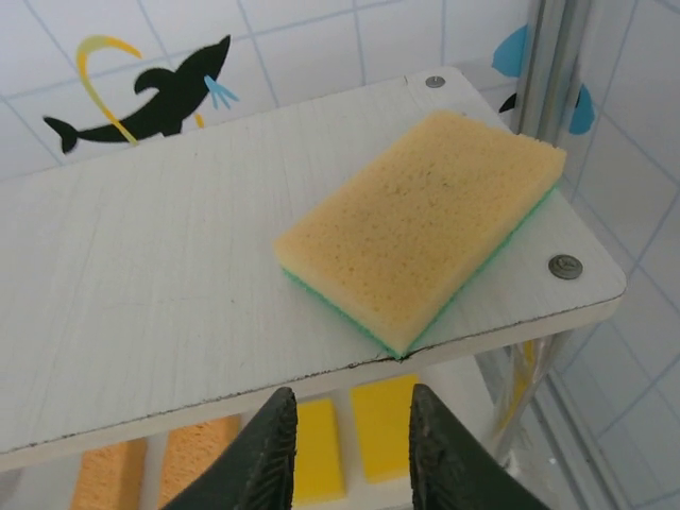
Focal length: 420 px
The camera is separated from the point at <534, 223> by 7.1 inches.
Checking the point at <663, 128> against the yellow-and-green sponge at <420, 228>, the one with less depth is the yellow-and-green sponge at <420, 228>.
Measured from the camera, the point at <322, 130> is 10.1 inches away.
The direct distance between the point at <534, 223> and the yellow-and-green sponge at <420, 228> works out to 2.2 inches.
